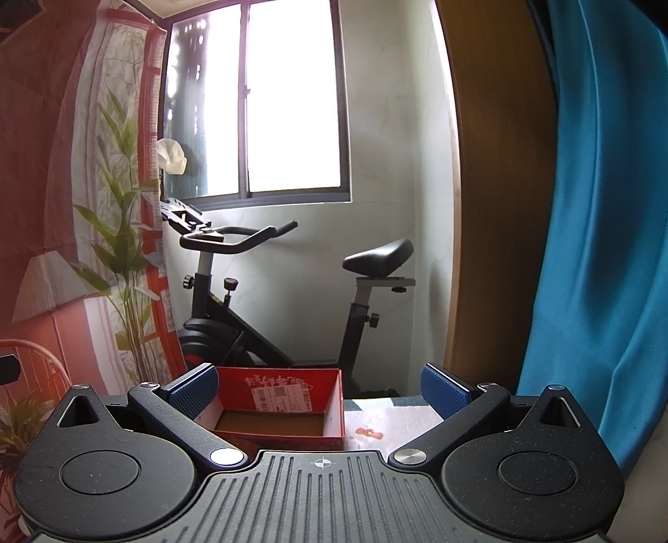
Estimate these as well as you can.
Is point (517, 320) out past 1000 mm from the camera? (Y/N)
N
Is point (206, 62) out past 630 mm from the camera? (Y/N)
Y
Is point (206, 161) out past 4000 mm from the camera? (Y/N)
N
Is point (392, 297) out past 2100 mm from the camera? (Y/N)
N
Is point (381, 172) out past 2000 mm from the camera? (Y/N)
N
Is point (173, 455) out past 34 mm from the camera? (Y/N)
Y
